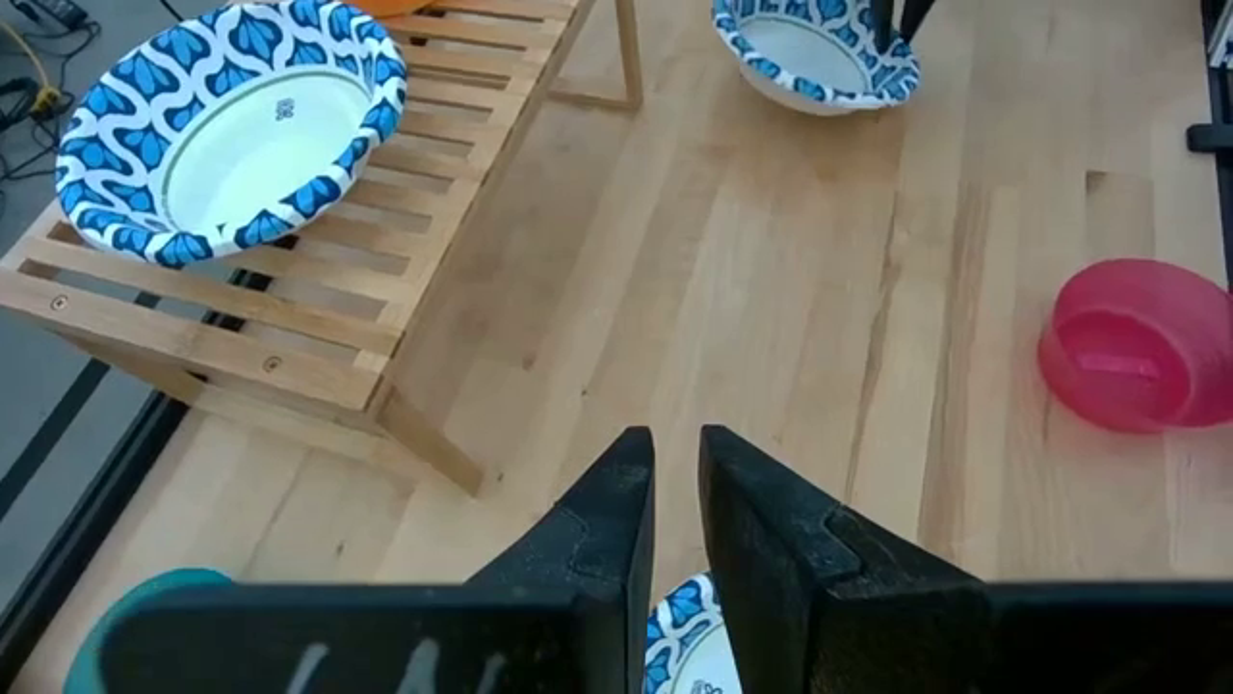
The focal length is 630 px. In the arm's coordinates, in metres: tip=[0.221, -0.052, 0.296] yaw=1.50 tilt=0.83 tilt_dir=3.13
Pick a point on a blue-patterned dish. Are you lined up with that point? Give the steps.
Blue-patterned dish: pixel (228, 126)
Going straight down, the gripper lands at: (671, 609)
Error right in the picture ≈ -0.261 m
Error up in the picture ≈ 0.261 m
Picture right, in the arm's axes = (cos(yaw), sin(yaw)) = (cos(1.50), sin(1.50)) = (0.071, 0.997)
Picture up, in the arm's axes = (-sin(yaw), cos(yaw)) = (-0.997, 0.071)
Move = error right × picture right + error up × picture up = -0.261 × (0.071, 0.997) + 0.261 × (-0.997, 0.071) = (-0.279, -0.242) m
Target = tip + move = (0.221, -0.052) + (-0.279, -0.242) = (-0.058, -0.294) m
Distance to move = √((-0.279)² + (-0.242)²) = 0.369 m
Lined up (within 0.02 m)? 0.369 ≥ 0.02, so no
